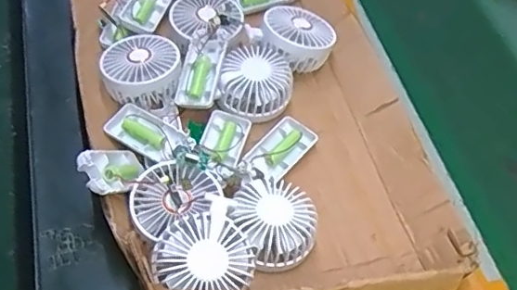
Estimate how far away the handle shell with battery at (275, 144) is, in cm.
58.3
